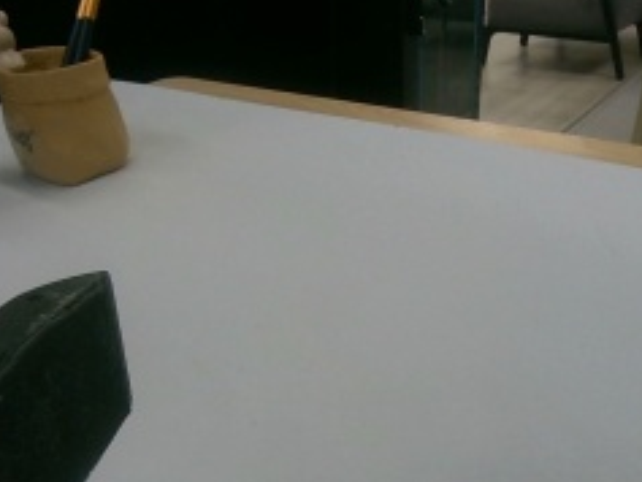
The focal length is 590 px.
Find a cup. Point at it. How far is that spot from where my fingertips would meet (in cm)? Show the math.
Where the fingertips would meet: at (422, 340), depth ≈ 11.2 cm
Cup: at (66, 134), depth ≈ 39.2 cm
Ahead = object depth - fingertip depth = 39.2 - 11.2 = 28.0 cm
Right of the fingertips ≈ -21.6 cm
Down from the fingertips ≈ -12.2 cm
Total distance = √(ahead² + right² + down²) = √(28.0² + (-21.6)² + (-12.2)²) = 37.4 cm
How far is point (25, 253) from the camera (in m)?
0.34
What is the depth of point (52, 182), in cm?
41.7
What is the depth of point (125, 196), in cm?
39.5
